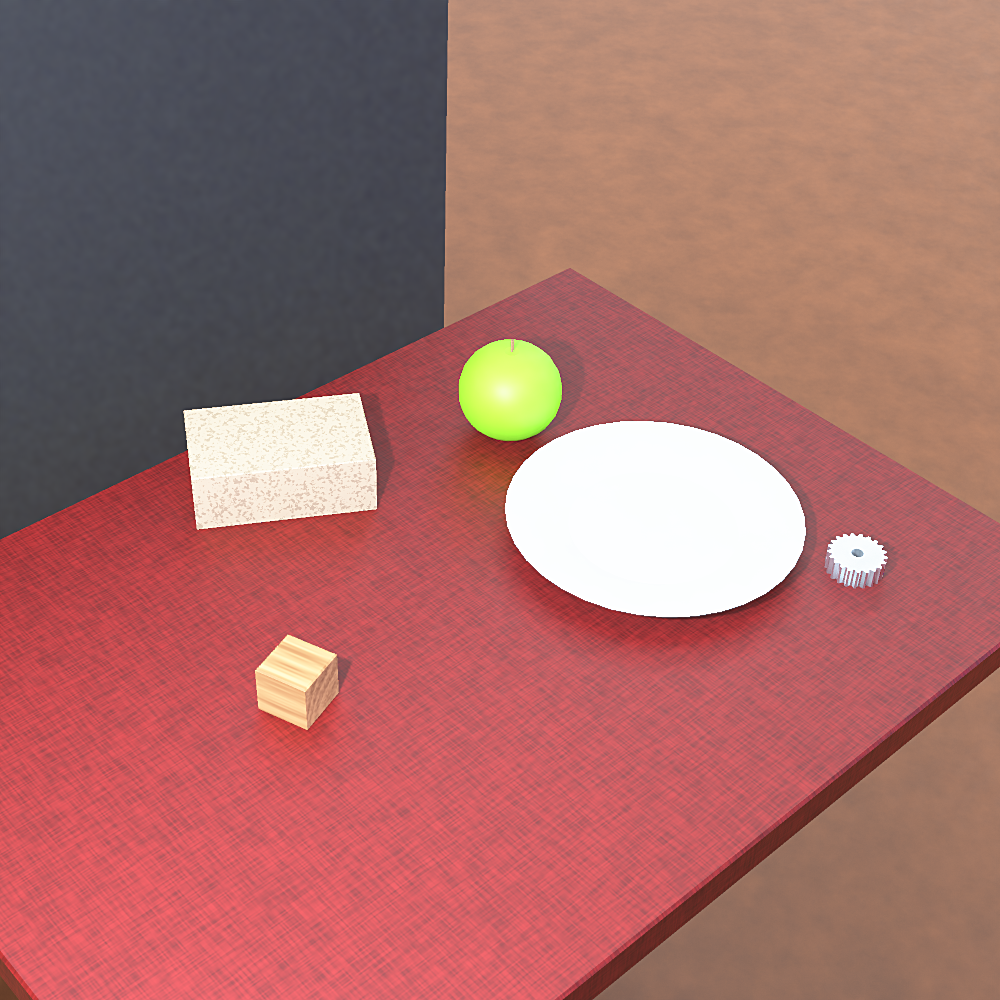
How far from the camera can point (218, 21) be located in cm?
128.3

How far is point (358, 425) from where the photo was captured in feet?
3.905

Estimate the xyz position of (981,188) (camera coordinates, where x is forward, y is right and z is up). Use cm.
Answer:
(293.5, 86.0, 55.6)

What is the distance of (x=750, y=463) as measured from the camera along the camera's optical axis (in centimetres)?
122.3

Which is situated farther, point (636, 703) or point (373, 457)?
point (373, 457)

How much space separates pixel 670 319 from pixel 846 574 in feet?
4.850

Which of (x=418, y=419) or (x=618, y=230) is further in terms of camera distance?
(x=618, y=230)

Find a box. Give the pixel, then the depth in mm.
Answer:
(280,460), 1157 mm

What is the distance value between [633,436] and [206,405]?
17.33 inches

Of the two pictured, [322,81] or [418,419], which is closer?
[418,419]

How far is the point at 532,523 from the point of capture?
116.6 centimetres

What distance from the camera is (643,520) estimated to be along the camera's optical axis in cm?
118.6

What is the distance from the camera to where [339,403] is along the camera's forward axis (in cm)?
121.0

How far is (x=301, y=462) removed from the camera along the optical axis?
1156 millimetres

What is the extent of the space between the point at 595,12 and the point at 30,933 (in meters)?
2.884

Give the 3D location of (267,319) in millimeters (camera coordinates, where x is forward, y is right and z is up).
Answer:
(1484, -210, 163)

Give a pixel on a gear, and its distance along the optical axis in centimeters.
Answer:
(855, 561), 114.3 centimeters

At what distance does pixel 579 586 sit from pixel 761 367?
4.724ft

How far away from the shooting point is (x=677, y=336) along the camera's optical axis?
1.374m
